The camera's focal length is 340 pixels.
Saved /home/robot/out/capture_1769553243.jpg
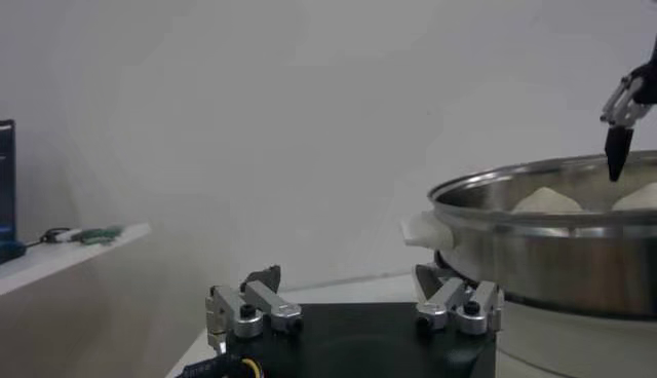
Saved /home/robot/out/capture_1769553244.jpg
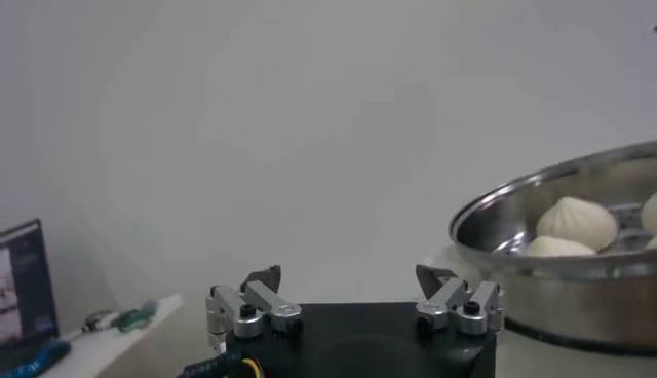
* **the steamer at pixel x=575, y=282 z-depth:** 0.226 m
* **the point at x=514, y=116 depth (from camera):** 0.646 m
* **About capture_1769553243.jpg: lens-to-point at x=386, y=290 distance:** 0.667 m
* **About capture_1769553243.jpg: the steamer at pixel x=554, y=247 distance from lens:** 0.230 m
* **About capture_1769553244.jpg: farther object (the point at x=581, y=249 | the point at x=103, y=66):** the point at x=103, y=66
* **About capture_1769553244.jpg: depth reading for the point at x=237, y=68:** 0.681 m
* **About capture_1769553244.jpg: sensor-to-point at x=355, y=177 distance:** 0.689 m
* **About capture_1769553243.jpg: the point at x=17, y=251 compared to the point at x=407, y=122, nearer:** the point at x=17, y=251
